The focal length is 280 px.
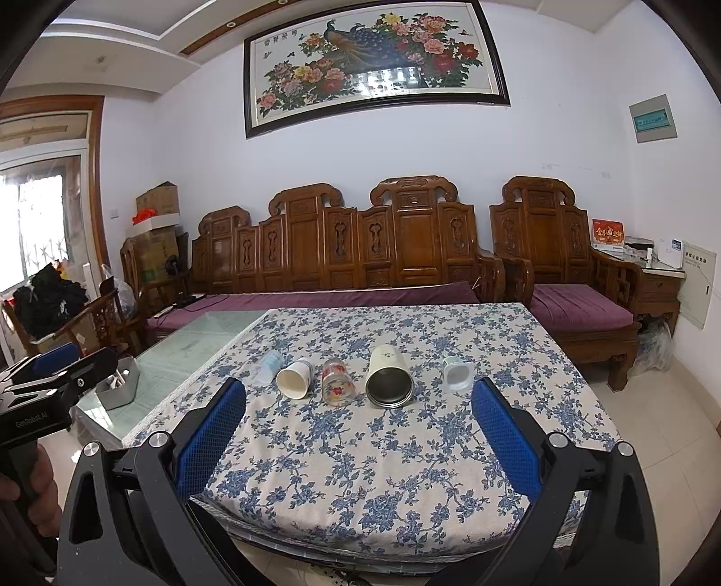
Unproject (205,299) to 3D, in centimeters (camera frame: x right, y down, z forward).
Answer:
(-114.0, -3.1, 183.0)

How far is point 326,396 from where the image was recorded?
549mm

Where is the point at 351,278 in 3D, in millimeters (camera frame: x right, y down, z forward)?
(-50, -155, 1689)

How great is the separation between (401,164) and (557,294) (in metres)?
1.165

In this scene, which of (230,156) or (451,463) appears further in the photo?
(230,156)

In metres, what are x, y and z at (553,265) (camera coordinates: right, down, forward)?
(1.164, -0.234, 1.363)

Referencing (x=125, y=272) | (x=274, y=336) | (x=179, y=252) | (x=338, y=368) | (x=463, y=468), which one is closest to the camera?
(x=463, y=468)

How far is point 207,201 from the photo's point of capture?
1.899 metres

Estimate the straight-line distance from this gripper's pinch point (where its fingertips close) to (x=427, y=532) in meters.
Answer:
0.288

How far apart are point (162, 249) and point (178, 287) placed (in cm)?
34.9

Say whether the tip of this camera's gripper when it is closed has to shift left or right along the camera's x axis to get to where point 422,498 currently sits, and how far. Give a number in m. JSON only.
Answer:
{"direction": "right", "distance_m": 0.085}

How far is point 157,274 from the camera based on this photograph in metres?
1.718

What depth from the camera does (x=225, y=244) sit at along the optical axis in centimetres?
190.3

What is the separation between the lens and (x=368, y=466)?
373 millimetres

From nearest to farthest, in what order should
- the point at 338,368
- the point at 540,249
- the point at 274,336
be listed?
the point at 338,368
the point at 274,336
the point at 540,249

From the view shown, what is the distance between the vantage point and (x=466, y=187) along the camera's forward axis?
147.6 cm

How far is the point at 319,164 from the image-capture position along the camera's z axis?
1636 mm

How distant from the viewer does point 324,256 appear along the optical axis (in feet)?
5.652

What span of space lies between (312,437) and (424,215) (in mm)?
1413

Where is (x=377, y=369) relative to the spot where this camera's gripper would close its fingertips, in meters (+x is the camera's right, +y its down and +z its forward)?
(0.032, 0.080, 0.358)

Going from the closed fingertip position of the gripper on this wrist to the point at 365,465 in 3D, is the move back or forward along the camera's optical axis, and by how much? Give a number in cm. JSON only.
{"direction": "forward", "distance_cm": 24.8}

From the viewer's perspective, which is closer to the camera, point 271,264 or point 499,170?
point 499,170

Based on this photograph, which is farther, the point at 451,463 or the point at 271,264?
the point at 271,264

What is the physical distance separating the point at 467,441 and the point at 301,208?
1.668 m

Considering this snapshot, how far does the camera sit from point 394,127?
145.4 cm

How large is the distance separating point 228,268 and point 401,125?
5.166 ft

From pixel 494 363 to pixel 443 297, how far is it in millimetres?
837
